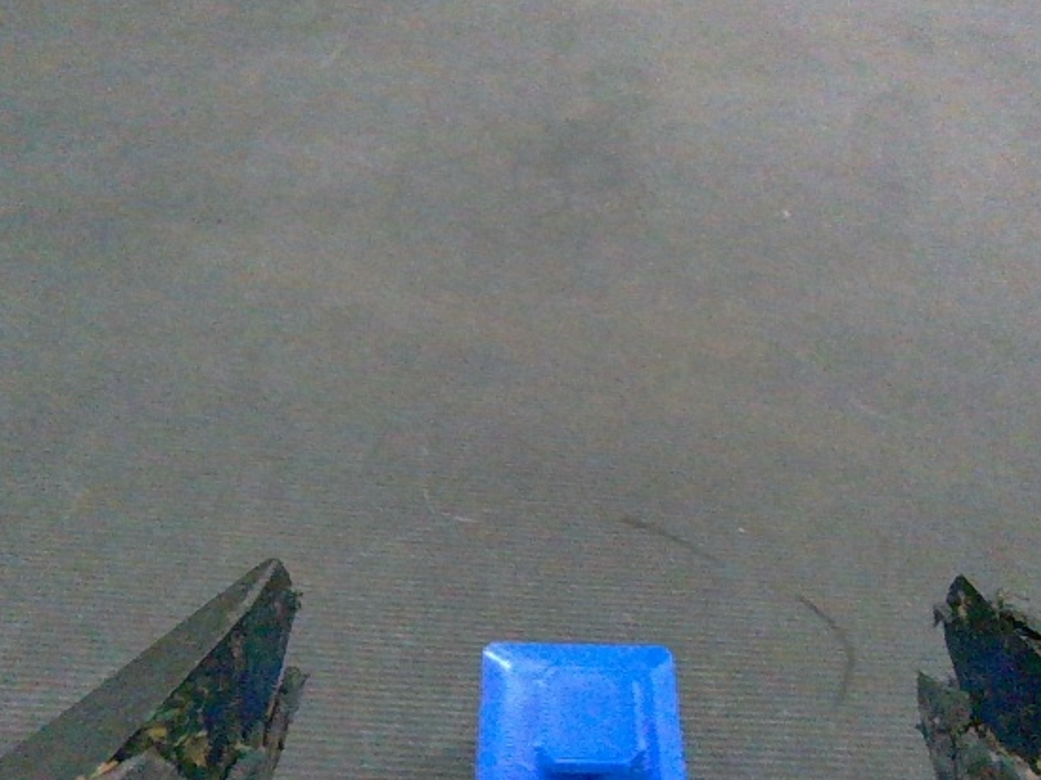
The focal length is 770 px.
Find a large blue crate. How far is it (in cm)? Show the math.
Location: (578, 754)
Opposite edges: (478, 751), (683, 754)
Size in pixels = sqrt((683 - 478)^2 + (754 - 751)^2) = 205 px
Actual size ≈ 4.5 cm
Depth = focal length * actual size / size in pixels = 770 * 4.5 / 205 = 16.9 cm
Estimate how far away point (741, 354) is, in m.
0.369
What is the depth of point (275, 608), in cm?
9.6
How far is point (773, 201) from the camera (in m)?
0.472
